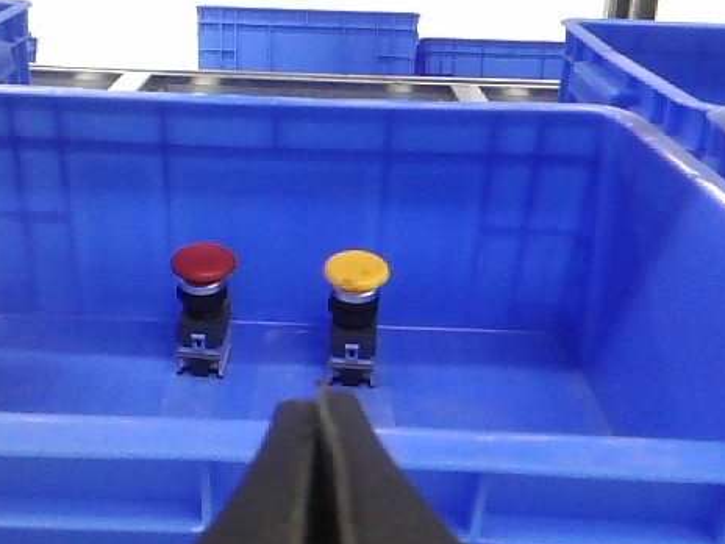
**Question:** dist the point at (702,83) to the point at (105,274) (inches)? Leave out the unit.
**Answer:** 21.6

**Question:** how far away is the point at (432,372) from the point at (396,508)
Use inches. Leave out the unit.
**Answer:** 15.1

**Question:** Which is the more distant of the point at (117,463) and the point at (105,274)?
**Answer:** point at (105,274)

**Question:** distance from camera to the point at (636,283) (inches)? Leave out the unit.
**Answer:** 15.9

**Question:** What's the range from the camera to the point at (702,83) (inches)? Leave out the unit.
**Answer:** 27.9

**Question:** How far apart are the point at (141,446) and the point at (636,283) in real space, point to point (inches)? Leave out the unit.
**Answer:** 11.8

